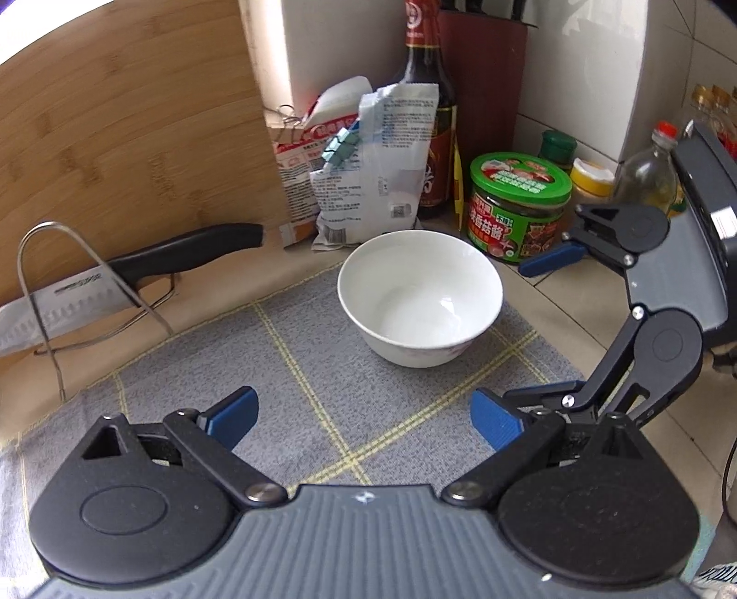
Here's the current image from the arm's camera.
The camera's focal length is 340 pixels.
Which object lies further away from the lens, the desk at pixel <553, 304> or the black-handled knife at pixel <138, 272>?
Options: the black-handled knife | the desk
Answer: the desk
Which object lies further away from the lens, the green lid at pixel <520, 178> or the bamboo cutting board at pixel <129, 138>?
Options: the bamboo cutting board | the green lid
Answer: the green lid
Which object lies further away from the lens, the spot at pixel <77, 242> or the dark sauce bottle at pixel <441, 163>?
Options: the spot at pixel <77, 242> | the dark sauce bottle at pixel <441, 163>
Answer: the dark sauce bottle at pixel <441, 163>
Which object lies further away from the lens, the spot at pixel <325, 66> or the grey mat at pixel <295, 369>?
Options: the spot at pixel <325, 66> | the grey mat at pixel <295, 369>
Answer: the spot at pixel <325, 66>
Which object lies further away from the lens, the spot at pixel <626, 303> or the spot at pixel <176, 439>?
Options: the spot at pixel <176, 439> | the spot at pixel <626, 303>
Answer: the spot at pixel <626, 303>
